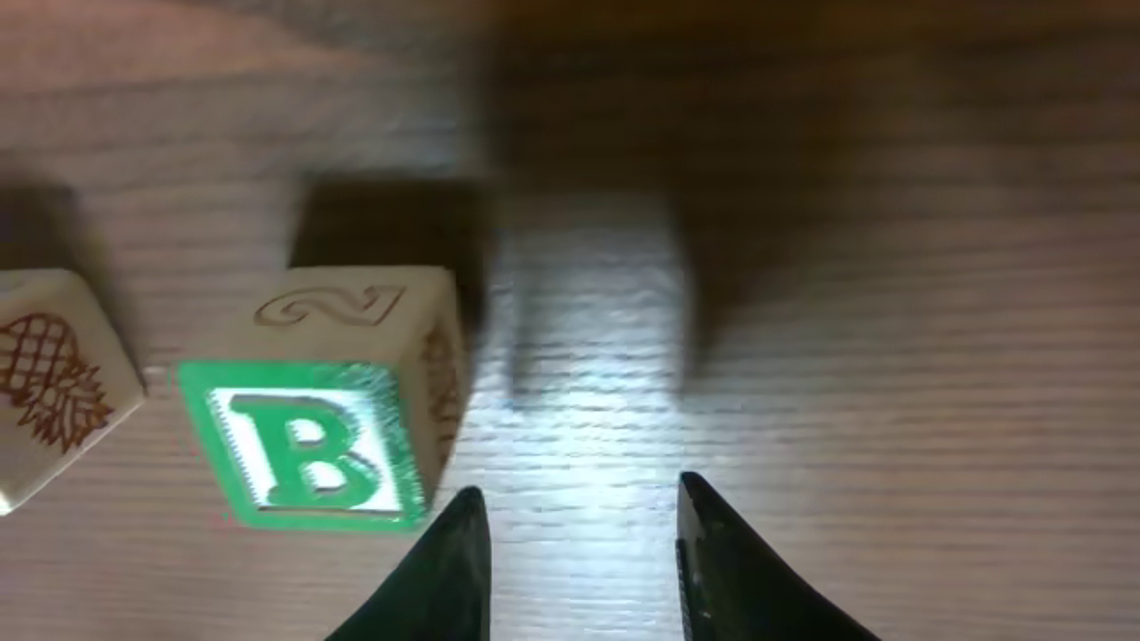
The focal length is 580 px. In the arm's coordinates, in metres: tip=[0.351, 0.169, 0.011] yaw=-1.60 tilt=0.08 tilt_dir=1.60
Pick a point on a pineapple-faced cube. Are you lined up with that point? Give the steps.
Pineapple-faced cube: at (54, 401)
Where the gripper would land: (572, 450)
Offset right in the image ≈ -0.087 m
Offset up in the image ≈ 0.018 m
Image right, in the arm's axes = (cos(yaw), sin(yaw)) = (cos(-1.60), sin(-1.60)) = (-0.029, -1.000)
Image up, in the arm's axes = (-sin(yaw), cos(yaw)) = (1.000, -0.029)
Move = offset right × image right + offset up × image up = -0.087 × (-0.029, -1.000) + 0.018 × (1.000, -0.029) = (0.021, 0.086) m
New position = tip + move = (0.351, 0.169) + (0.021, 0.086) = (0.372, 0.255) m
Length of the move = √(0.021² + 0.086²) = 0.089 m
Lined up (within 0.02 m)? 0.089 ≥ 0.02, so no
